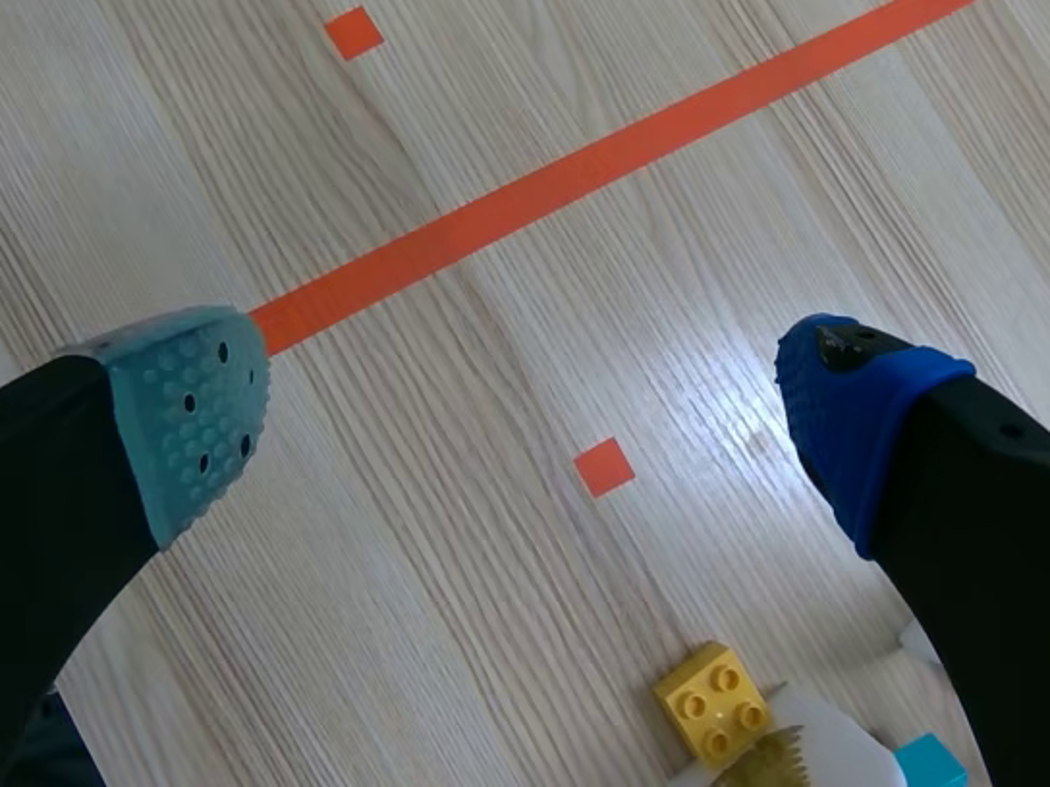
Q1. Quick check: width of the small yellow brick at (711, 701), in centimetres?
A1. I'd say 3.3 cm.

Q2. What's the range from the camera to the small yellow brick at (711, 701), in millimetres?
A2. Somewhere near 286 mm.

